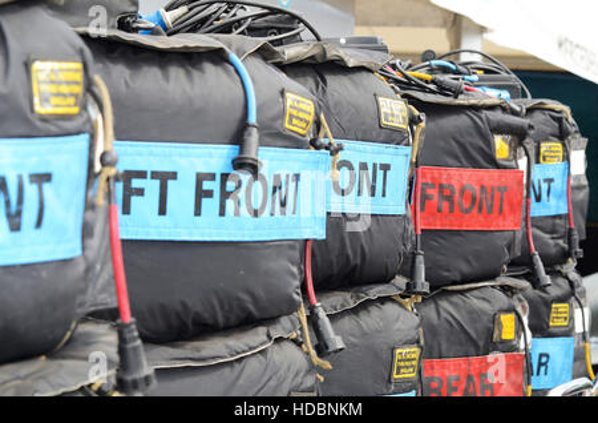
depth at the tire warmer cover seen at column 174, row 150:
1.5 m
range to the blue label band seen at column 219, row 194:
1.5 m
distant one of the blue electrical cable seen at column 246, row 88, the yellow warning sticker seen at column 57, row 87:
the blue electrical cable
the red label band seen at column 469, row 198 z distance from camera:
2.1 m
